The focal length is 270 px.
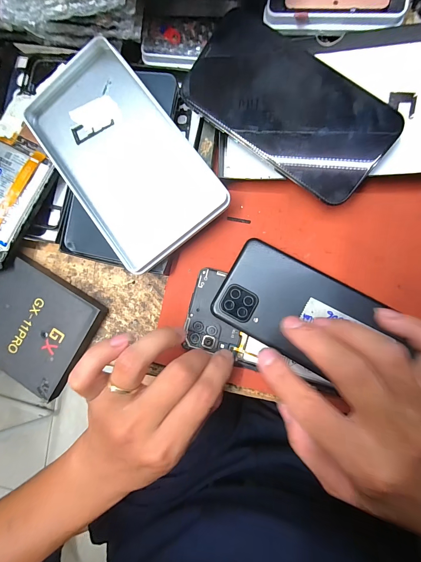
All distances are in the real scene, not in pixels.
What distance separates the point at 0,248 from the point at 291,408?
0.275m

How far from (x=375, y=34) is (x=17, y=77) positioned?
32.0 centimetres

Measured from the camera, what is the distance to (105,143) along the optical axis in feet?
0.798

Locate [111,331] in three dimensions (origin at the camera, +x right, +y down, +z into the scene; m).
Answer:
(-0.092, 0.047, 0.256)

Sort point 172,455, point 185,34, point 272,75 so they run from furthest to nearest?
point 185,34, point 272,75, point 172,455

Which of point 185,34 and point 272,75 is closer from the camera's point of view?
point 272,75

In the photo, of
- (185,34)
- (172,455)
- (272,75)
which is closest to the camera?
(172,455)

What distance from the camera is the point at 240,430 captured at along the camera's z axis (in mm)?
390

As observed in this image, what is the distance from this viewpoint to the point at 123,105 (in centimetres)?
23.9

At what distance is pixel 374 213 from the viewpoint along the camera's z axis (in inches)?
9.04

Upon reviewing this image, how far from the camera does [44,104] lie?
0.806 ft

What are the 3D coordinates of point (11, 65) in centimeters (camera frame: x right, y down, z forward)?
(-19.4, -21.0, 26.8)

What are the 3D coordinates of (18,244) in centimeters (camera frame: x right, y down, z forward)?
(-17.6, -3.4, 25.1)

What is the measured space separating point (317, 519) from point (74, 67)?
0.481 metres

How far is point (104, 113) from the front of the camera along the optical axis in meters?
0.239

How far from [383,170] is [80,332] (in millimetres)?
287

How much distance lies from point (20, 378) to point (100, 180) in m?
0.193

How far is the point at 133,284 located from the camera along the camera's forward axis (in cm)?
25.7

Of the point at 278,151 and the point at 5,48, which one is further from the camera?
the point at 5,48

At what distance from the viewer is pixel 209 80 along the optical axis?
0.700ft

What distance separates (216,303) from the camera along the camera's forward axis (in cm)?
22.6

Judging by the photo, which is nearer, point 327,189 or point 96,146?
point 327,189

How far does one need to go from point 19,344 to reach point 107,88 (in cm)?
24.1
